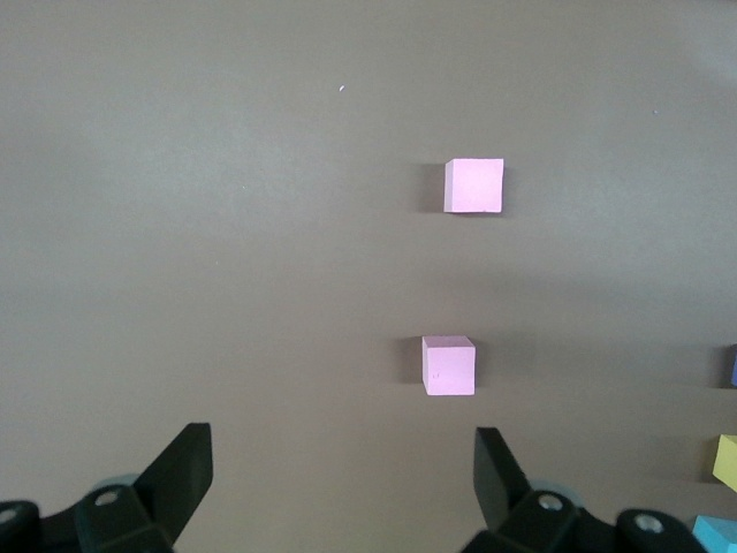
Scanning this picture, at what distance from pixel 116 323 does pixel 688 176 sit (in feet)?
2.622

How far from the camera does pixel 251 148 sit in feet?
1.910

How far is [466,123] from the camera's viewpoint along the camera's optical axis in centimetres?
57.8

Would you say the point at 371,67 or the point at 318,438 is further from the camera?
the point at 318,438

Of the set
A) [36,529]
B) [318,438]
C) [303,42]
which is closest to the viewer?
[36,529]

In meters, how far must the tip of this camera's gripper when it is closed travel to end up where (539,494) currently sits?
0.077

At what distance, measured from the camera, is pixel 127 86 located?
22.48 inches

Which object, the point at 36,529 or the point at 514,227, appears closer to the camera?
the point at 36,529

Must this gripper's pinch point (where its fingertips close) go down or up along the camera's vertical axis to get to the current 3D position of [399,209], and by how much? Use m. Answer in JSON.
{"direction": "up", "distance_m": 0.158}

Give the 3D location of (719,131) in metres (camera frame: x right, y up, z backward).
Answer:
(0.454, 0.196, -0.579)

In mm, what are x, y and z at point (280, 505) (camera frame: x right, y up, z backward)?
(-135, -330, -655)

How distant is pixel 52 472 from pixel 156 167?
0.472 m

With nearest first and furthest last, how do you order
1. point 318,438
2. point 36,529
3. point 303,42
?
1. point 36,529
2. point 303,42
3. point 318,438

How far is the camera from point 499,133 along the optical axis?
580 millimetres

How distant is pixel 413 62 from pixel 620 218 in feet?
1.120

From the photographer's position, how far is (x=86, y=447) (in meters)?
0.642

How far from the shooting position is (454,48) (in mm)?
565

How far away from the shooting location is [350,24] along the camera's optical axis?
561mm

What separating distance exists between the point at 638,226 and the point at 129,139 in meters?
0.686

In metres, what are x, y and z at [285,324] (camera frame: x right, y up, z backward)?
(-0.120, -0.059, -0.616)

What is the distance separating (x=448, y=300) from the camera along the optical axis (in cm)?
61.1

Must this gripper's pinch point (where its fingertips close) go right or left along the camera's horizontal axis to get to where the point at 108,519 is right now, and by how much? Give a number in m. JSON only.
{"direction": "left", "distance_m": 0.048}

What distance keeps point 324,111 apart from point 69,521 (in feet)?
1.795

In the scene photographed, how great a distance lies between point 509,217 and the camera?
0.595m

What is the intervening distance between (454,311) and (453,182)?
179mm

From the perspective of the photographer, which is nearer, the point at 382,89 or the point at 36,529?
the point at 36,529

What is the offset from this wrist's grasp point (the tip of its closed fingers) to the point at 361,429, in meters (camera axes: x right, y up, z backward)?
(-0.006, -0.149, -0.474)
